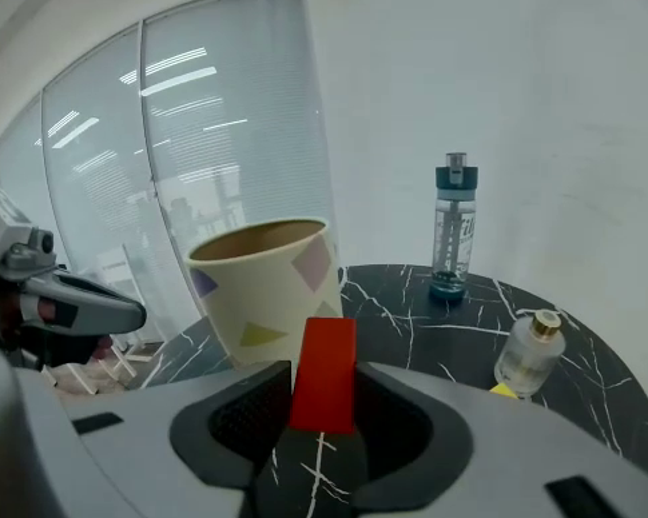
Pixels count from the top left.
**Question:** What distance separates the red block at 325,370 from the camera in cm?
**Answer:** approximately 9.8 centimetres

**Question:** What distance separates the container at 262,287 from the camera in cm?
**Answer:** approximately 16.6 centimetres

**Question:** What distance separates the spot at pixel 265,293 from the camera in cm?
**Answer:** approximately 16.8 centimetres

